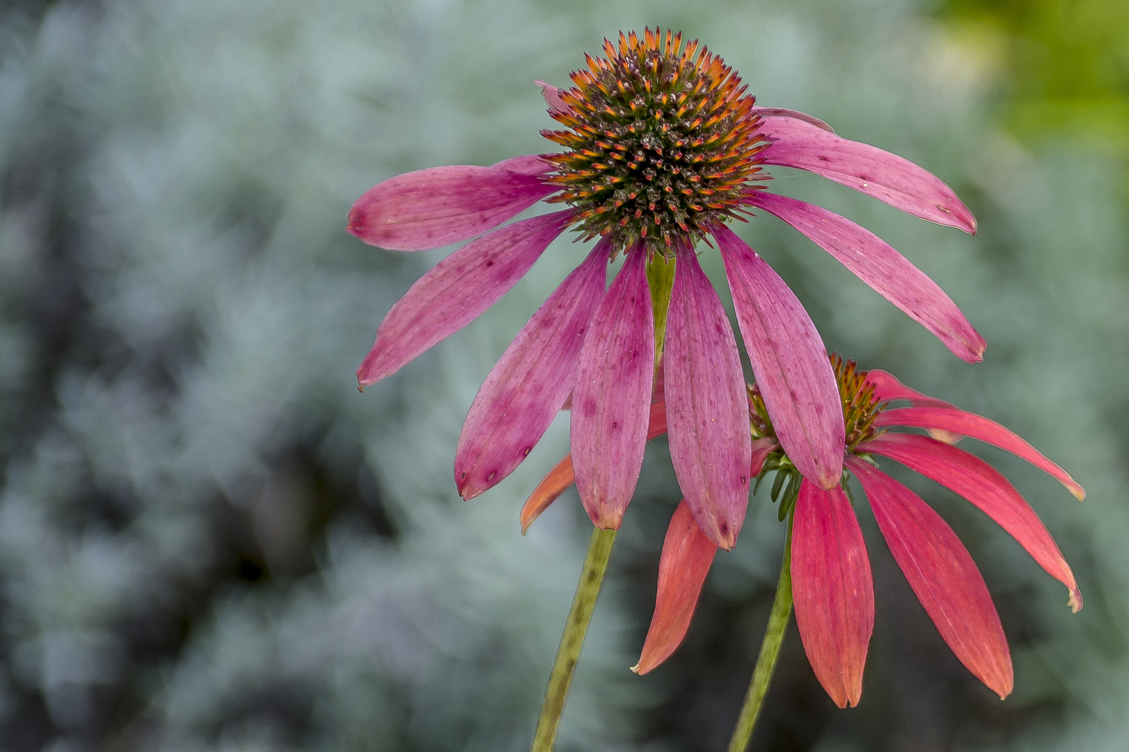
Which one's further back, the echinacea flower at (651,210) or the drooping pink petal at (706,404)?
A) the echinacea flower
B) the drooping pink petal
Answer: A)
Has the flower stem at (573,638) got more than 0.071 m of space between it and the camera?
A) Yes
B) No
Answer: A)
